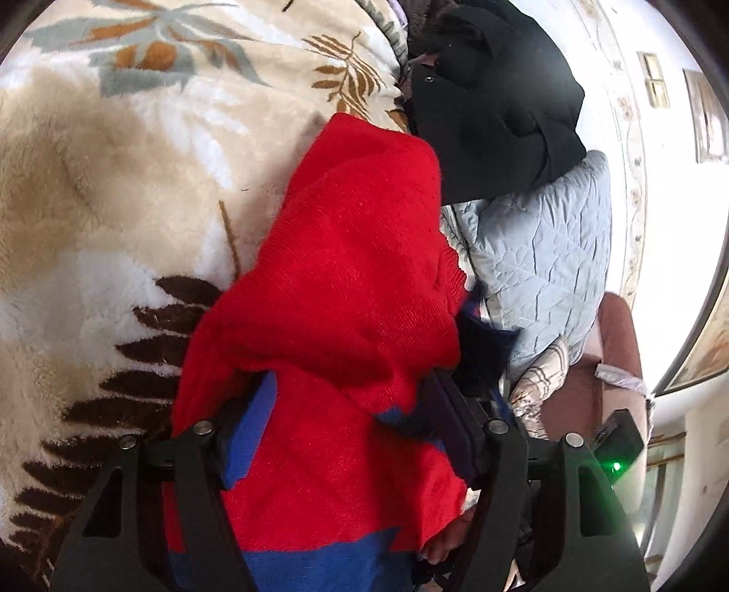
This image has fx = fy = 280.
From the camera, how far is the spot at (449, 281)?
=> 240 millimetres
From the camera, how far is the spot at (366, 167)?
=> 114 millimetres
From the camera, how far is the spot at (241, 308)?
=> 87 millimetres
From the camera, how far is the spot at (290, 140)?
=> 139 millimetres
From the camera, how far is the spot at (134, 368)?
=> 70 millimetres
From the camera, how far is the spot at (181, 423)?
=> 77 millimetres
